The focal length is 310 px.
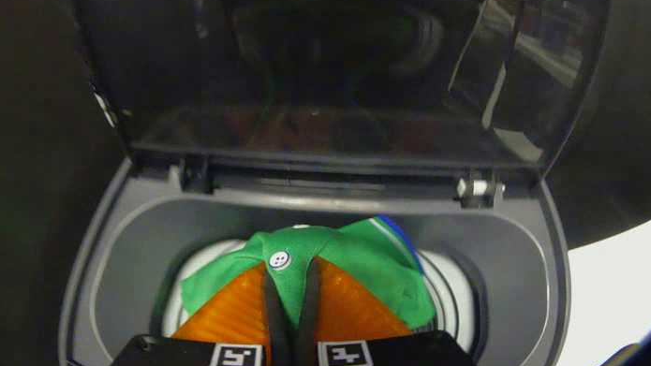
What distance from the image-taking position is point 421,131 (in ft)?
0.723

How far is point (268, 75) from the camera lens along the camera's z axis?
18.8cm

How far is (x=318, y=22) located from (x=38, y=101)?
0.234 metres

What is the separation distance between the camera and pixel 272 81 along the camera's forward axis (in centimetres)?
19.2

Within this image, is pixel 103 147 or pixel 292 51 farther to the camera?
pixel 103 147

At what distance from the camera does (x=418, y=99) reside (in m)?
0.198

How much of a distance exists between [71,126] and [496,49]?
0.352 meters

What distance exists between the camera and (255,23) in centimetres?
15.7

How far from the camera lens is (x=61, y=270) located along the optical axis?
19.2cm

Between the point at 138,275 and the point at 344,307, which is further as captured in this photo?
the point at 138,275

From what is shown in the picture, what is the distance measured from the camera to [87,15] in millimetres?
139

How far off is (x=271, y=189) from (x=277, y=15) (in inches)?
6.02

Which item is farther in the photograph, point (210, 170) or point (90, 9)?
point (210, 170)

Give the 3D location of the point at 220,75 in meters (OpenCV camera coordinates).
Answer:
(-0.071, -0.083, 0.188)

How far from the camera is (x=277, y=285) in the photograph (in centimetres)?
12.2

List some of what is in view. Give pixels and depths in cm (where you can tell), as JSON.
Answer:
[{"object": "green garment", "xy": [373, 264]}, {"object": "grey top-loading washing machine", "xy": [134, 259], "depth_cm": 20.8}]

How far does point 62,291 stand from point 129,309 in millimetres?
80

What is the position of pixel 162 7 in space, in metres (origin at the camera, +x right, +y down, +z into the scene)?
(-0.102, -0.125, 0.143)
